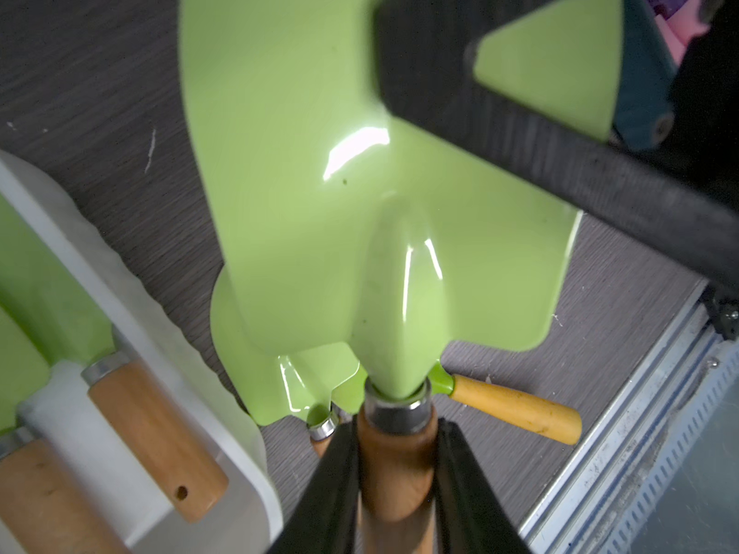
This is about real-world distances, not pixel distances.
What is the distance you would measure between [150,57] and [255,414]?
19.5 cm

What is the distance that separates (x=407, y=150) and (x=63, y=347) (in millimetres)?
195

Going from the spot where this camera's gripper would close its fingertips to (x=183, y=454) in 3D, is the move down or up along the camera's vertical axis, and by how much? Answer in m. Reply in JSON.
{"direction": "down", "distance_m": 0.032}

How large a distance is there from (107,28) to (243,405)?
7.98 inches

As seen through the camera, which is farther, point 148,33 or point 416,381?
point 148,33

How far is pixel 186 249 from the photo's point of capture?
7.17 inches

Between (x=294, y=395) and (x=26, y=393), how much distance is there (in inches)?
4.59

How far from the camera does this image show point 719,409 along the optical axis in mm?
335

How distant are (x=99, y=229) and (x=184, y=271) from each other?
4.3cm

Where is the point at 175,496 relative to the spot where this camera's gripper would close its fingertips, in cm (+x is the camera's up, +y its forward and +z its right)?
(-4.8, 5.7, -9.6)

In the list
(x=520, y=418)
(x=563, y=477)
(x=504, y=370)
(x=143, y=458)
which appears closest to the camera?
(x=143, y=458)

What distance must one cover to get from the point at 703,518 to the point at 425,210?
540 mm

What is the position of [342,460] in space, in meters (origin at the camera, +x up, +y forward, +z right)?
(-0.041, 0.077, -0.006)

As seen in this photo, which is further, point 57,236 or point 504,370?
point 504,370

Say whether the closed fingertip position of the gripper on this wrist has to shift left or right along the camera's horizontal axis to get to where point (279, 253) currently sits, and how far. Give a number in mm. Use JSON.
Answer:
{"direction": "left", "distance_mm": 24}

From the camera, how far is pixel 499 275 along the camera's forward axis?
63 mm

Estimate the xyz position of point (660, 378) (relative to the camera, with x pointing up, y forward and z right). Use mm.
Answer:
(-99, 305, 305)

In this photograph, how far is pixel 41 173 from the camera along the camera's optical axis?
16.1 cm

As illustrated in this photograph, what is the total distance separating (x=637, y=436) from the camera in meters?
0.30

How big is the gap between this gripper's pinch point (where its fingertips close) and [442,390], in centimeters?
13.7

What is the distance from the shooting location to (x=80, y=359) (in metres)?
0.16

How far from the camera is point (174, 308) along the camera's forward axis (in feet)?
0.60

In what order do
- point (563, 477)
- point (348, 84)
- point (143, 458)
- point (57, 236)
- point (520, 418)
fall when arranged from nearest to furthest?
point (348, 84) < point (57, 236) < point (143, 458) < point (520, 418) < point (563, 477)

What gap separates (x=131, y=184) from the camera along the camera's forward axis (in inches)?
6.82

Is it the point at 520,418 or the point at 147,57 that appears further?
the point at 520,418

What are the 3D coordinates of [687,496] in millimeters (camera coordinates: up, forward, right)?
(-229, 326, 353)

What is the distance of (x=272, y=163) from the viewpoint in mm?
53
